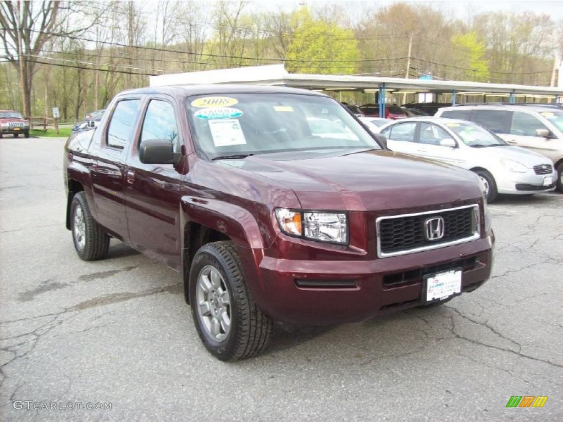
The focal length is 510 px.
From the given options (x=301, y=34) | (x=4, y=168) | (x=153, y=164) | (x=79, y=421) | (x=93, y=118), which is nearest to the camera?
(x=79, y=421)

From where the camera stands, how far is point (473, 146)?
31.5 feet

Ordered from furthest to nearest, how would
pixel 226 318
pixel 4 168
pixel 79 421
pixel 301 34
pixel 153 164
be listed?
pixel 301 34 > pixel 4 168 > pixel 153 164 > pixel 226 318 > pixel 79 421

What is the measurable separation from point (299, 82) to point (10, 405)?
24.5 meters

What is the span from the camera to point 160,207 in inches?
154

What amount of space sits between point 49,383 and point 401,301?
7.11ft

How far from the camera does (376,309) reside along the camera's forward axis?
2.86m

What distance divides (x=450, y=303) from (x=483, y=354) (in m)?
0.93

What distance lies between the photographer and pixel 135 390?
9.83 ft

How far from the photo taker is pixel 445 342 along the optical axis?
140 inches

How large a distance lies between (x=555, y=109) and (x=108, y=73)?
5756 cm

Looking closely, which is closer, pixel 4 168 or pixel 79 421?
pixel 79 421

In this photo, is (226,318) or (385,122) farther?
(385,122)

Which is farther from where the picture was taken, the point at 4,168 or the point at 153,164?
the point at 4,168

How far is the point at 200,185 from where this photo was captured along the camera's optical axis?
3.43 m

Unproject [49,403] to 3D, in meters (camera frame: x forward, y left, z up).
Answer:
(2.89, 1.32, -1.09)

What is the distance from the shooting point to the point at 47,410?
2836 mm

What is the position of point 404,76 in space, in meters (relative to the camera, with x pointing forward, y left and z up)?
(67.38, -16.29, 17.82)

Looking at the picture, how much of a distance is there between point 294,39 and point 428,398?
2538 inches

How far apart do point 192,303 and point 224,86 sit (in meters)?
1.93

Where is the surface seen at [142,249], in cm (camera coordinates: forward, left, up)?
(445, 121, -33)

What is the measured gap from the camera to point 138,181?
4207 mm

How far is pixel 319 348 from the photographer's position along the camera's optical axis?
3.50 m
